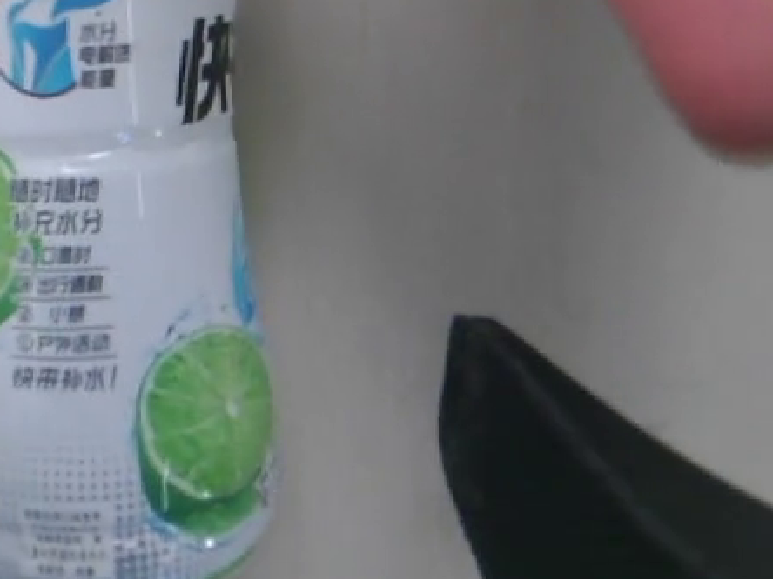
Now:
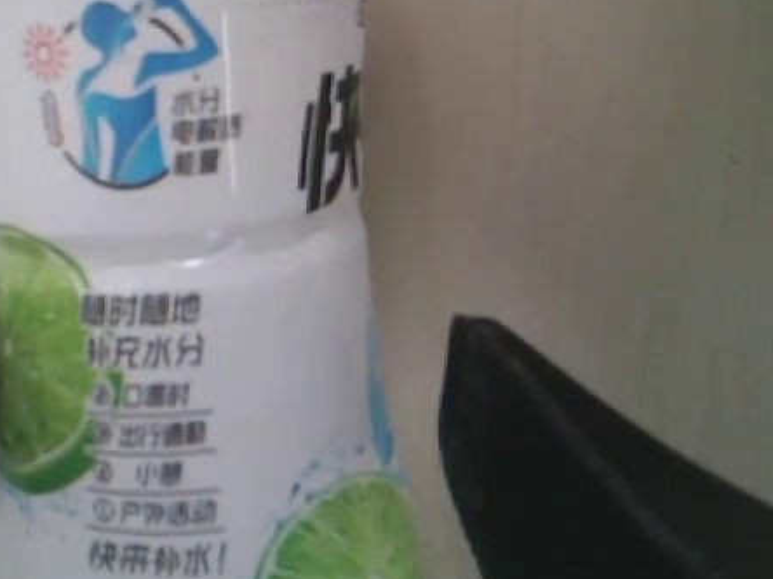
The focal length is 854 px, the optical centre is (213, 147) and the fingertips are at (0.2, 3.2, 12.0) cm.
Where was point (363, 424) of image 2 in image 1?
[227, 290]
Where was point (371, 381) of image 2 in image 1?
[235, 260]
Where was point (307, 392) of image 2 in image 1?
[184, 254]
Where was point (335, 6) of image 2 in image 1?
out of view
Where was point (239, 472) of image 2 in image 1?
[128, 314]
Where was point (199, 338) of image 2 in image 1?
[98, 212]
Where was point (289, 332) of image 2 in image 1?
[170, 209]
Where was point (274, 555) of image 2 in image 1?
[152, 377]
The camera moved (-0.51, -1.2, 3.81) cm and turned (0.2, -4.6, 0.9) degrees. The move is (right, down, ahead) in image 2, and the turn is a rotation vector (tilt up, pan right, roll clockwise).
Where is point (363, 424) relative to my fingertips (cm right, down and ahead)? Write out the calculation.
In image 1: (227, 290)
Lens distortion: small
With the camera's turn undone = (227, 290) rotated by (-0.2, 4.6, -0.9) degrees = (298, 293)
Disparity in y = 293 - 424 = -131 px
Pixels from centre = 293 - 147 = 146 px
Depth = (focal length * move down - pixels from centre * move ahead) / disparity = (854 * (-1.2) - 146 * 3.81) / (-131) = (-1024.8 - 556.26) / (-131) = -1581.06 / (-131) = 12.1 cm
Right of the camera = (x - centre x) * depth / focal length = (363 - 213) * 12.1 / 854 = 2.1 cm
Down from the camera = (y - centre y) * depth / focal length = (424 - 147) * 12.1 / 854 = 3.9 cm
From the fingertips = (right, down, depth) - fingertips = (2.1, 3.9, 12.1) - (0.2, 3.2, 12.0) = (1.9, 0.7, 0.1) cm
If I closed now, would that point be between the fingertips? yes
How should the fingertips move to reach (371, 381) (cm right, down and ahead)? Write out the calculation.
In image 1: (235, 260)
Lens distortion: small
With the camera's turn undone = (235, 260) rotated by (-0.2, 4.6, -0.9) degrees = (306, 263)
Disparity in y = 263 - 381 = -118 px
Pixels from centre = 263 - 147 = 116 px
Depth = (focal length * move down - pixels from centre * move ahead) / disparity = (854 * (-1.2) - 116 * 3.81) / (-118) = (-1024.8 - 441.96) / (-118) = -1466.76 / (-118) = 12.4 cm
Right of the camera = (x - centre x) * depth / focal length = (371 - 213) * 12.4 / 854 = 2.3 cm
Down from the camera = (y - centre y) * depth / focal length = (381 - 147) * 12.4 / 854 = 3.4 cm
From the fingertips = (right, down, depth) - fingertips = (2.3, 3.4, 12.4) - (0.2, 3.2, 12.0) = (2.1, 0.2, 0.4) cm
If I closed now, would that point be between the fingertips? maybe
